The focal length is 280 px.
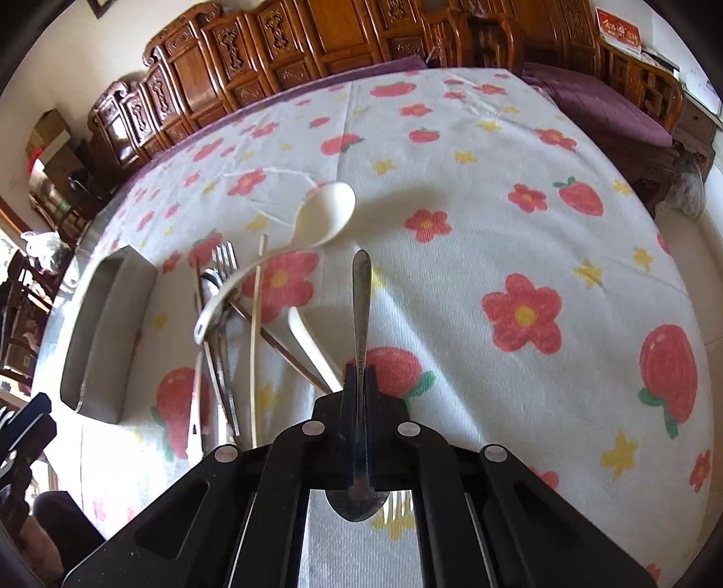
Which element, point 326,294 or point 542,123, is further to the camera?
point 542,123

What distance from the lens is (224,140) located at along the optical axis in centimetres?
44.0

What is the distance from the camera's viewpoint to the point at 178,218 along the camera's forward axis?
33.1 centimetres

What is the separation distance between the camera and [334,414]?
0.296ft

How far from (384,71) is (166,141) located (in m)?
1.194

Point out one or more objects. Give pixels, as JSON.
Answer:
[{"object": "stainless steel spoon", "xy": [361, 289]}]

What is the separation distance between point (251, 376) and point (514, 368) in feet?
0.553

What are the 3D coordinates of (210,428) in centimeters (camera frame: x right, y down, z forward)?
(-11.0, 9.0, 16.9)

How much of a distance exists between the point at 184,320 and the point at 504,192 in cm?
31.2

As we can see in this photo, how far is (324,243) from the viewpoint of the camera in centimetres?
22.0

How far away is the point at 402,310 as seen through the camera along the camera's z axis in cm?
17.5

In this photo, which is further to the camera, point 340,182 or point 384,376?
point 340,182

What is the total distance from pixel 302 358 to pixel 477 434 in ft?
0.387

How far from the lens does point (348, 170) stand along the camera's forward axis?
0.859 feet

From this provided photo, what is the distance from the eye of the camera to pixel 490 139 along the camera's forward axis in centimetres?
23.9

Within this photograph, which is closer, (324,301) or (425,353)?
(425,353)

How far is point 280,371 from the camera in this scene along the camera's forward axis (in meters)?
0.177

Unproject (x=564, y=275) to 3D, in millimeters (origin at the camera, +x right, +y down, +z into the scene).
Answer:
(142, -21, 154)
